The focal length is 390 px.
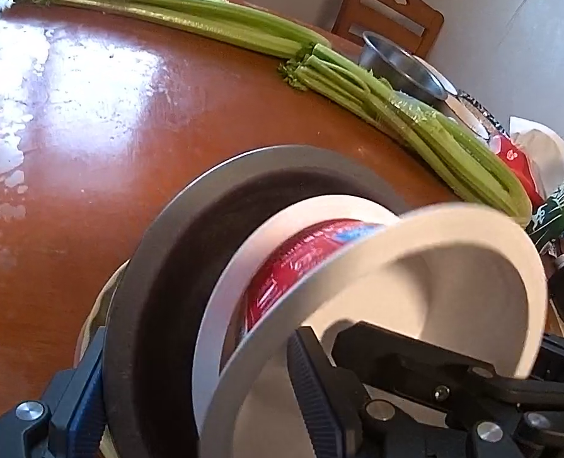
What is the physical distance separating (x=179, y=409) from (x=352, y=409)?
0.051 metres

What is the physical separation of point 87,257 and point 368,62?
504 millimetres

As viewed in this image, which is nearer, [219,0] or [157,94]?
[157,94]

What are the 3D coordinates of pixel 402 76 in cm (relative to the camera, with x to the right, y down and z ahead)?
(18.3, -21.9, 51.7)

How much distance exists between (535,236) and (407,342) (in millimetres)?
522

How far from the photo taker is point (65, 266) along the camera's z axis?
7.30 inches

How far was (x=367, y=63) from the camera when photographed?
1.802 feet

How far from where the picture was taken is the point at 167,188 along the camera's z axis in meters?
0.256

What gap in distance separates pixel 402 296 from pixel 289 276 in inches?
2.29

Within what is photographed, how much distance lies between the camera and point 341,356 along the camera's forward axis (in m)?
0.120

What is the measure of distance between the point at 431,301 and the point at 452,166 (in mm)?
380

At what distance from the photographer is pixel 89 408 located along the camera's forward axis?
7.6cm

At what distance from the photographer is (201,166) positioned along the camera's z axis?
0.934 ft

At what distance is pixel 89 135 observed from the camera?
248 millimetres

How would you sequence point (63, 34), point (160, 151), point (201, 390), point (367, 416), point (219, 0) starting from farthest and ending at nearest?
1. point (219, 0)
2. point (63, 34)
3. point (160, 151)
4. point (201, 390)
5. point (367, 416)

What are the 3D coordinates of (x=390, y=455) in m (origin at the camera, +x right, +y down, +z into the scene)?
(0.024, 0.045, 0.066)

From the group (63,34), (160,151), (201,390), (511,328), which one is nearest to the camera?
(201,390)

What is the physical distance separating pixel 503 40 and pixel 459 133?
0.858 meters

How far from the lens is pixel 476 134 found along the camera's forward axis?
21.60 inches

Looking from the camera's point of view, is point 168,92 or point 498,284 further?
point 168,92

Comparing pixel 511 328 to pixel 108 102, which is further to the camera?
pixel 108 102

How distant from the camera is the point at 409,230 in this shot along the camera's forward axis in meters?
0.092

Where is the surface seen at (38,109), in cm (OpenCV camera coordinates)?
(-17.8, -9.2, 23.8)
